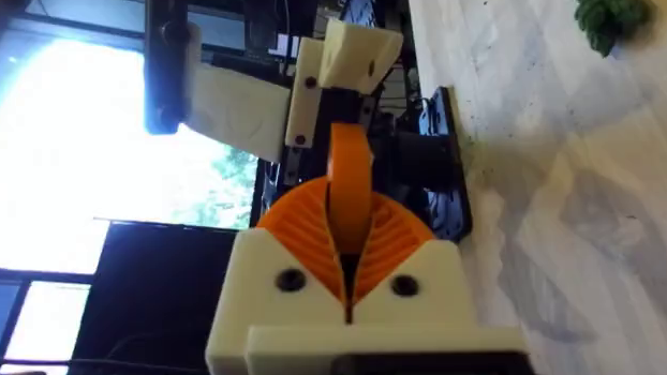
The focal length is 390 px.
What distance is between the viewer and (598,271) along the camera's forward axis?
9.54 inches

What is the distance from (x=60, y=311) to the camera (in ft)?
5.63

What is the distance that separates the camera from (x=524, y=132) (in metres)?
0.33

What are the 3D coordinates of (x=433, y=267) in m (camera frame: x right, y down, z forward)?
(0.039, 0.031, 0.154)

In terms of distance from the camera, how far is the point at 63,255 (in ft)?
6.41

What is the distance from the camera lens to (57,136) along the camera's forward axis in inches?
93.03

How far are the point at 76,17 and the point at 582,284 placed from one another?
3.03 metres

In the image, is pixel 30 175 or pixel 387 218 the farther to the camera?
pixel 30 175

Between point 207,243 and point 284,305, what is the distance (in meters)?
1.38

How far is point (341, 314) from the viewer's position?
133 millimetres

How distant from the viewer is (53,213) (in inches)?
83.17

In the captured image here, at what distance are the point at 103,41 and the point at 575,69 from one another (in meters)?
2.98

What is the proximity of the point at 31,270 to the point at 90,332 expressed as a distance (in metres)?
0.93

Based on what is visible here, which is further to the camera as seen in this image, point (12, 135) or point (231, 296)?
point (12, 135)

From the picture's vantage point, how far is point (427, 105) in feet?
1.73

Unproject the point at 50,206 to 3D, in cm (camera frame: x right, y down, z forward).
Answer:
(-153.6, 10.2, 214.9)

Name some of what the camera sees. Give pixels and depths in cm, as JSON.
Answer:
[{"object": "wedge", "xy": [350, 181], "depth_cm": 18.2}]
